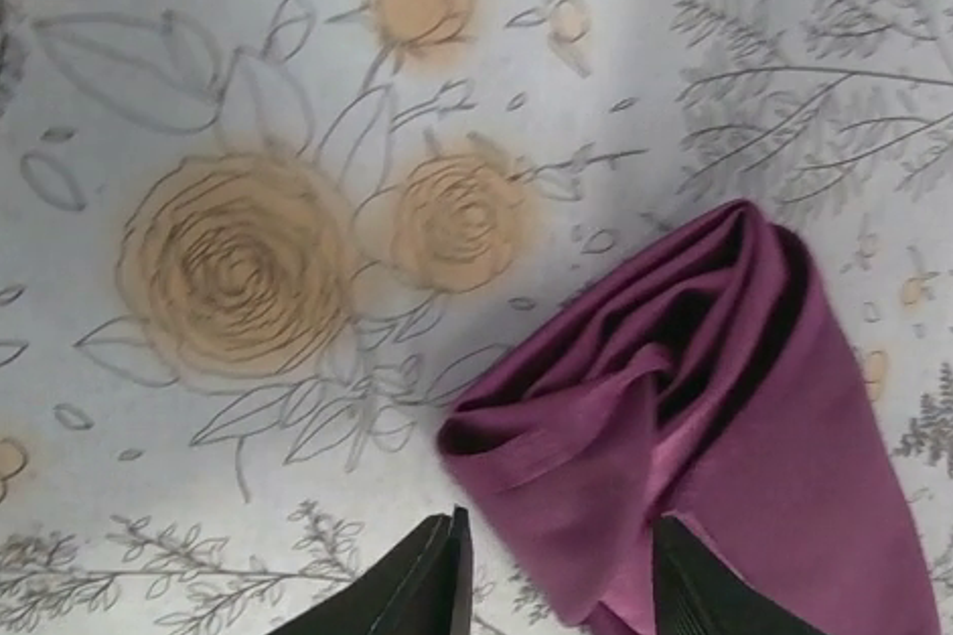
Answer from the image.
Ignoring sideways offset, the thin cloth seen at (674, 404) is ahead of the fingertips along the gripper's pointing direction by 32 millimeters.
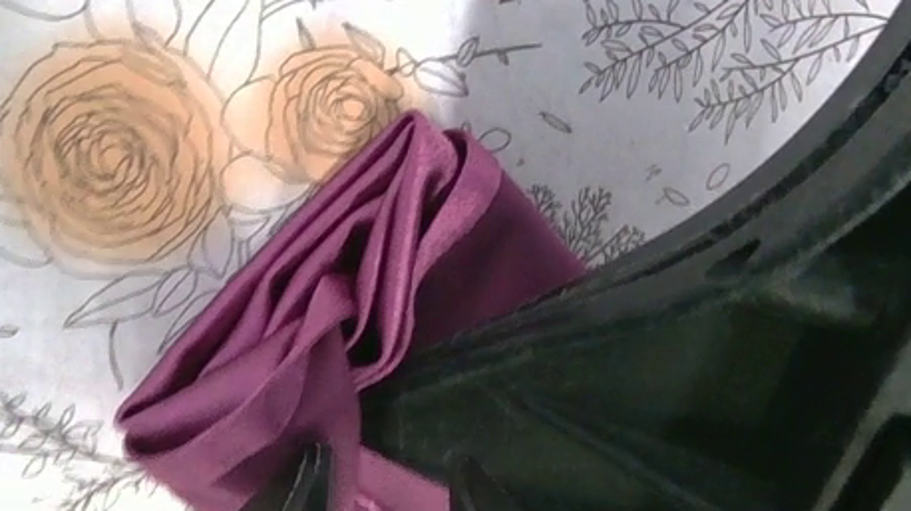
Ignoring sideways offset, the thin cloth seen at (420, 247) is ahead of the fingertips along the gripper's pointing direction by 31 millimeters.
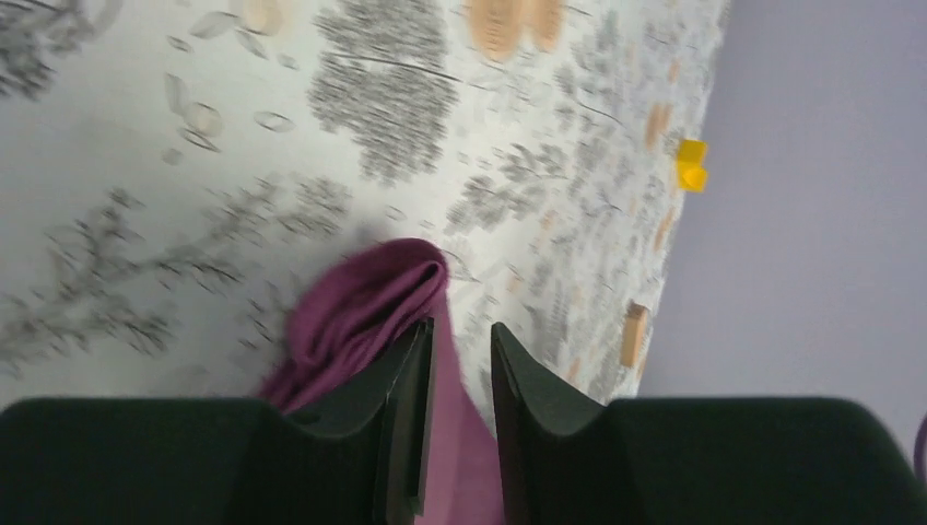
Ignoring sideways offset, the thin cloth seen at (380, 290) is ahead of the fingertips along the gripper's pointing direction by 5 millimeters.
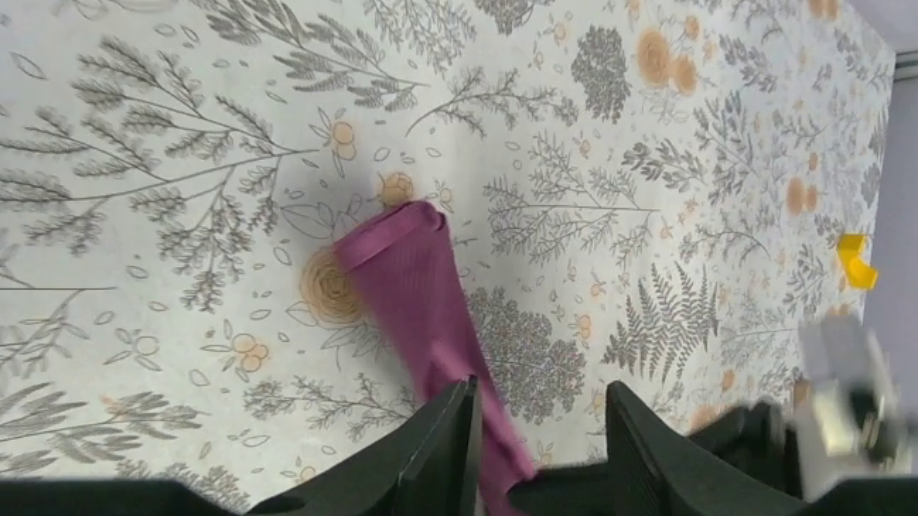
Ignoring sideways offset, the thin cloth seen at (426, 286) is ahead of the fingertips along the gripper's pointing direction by 107 millimeters.
